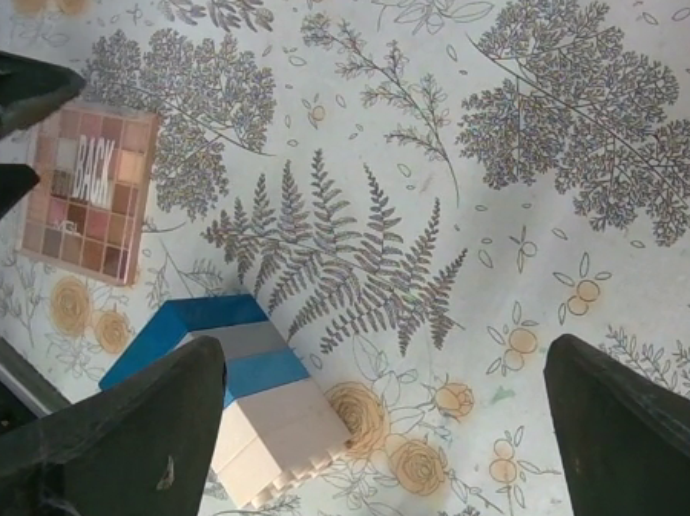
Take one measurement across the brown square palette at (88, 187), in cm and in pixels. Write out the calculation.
Real size ≈ 10.3 cm
Edges: (75, 268), (102, 106)
Size in the image = √((102 − 75)² + (268 − 106)²) = 164 px
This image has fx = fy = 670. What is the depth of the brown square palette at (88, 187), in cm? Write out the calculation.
Depth = focal length × real size ÷ size in the image = 670 × 10.3 ÷ 164 = 42.1 cm
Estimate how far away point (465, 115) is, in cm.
31.2
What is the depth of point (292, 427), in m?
0.308
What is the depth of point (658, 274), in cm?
27.6
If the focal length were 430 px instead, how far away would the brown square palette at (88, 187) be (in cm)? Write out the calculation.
Depth = focal length × real size ÷ size in the image = 430 × 10.3 ÷ 164 = 27.0 cm
